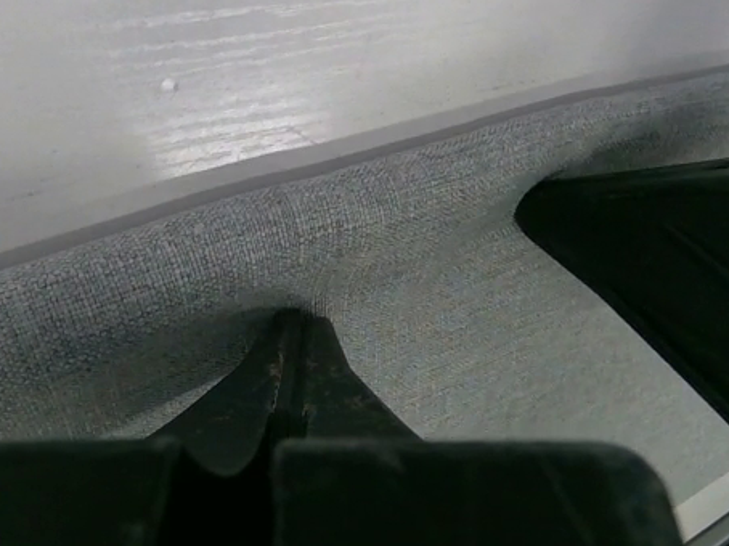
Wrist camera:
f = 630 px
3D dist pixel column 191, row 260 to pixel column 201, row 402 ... 4.1 cm.
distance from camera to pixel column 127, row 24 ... 10.2 cm.
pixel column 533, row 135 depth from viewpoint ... 16.1 cm.
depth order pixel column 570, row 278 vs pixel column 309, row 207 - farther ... Pixel column 570, row 278.
